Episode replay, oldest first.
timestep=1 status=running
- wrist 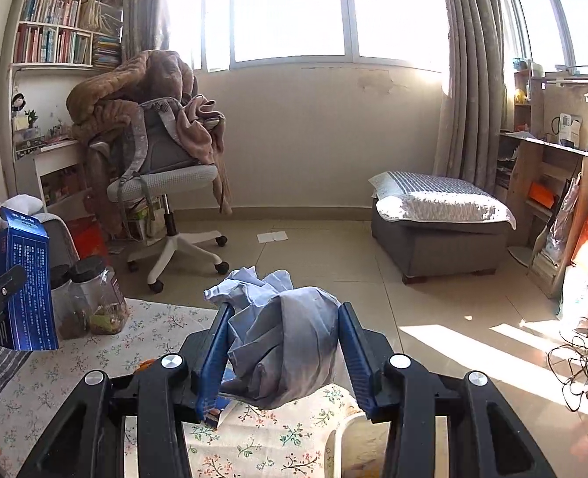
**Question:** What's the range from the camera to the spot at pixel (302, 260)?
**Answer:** Approximately 4.4 feet.

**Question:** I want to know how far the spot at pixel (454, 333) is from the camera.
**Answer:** 2.6 feet or so.

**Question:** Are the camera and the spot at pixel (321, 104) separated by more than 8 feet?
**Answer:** no

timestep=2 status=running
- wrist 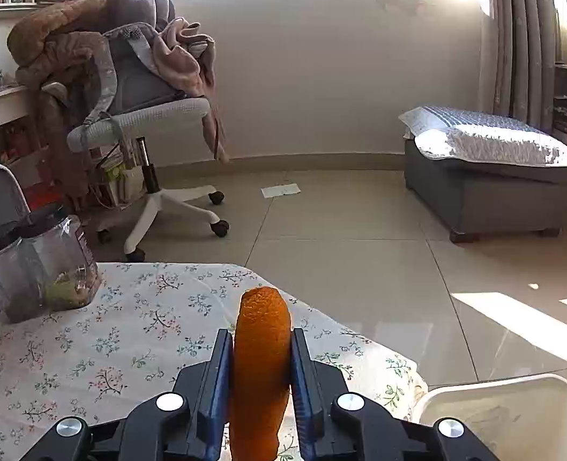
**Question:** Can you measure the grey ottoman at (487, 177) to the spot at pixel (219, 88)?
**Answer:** My estimate is 4.6 feet.

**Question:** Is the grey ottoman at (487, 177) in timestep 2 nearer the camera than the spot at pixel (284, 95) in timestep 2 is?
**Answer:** yes

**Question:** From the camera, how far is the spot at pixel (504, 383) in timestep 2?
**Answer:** I'd say 0.9 feet.

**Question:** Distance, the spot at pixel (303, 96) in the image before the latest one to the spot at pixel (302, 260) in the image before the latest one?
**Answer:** I'd say 3.4 feet.

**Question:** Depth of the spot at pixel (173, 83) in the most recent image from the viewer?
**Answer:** 3.2 feet or so.

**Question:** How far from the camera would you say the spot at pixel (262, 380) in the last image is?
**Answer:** The spot at pixel (262, 380) in the last image sits about 0.3 feet away.

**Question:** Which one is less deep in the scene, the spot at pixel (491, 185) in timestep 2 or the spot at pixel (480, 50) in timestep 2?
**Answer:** The spot at pixel (491, 185) in timestep 2 is in front.

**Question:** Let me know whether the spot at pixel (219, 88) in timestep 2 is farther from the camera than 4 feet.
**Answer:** yes

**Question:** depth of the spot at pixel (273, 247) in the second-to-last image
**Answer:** It's roughly 4.8 feet from the lens.

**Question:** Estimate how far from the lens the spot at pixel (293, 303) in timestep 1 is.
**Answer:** Roughly 0.4 feet.

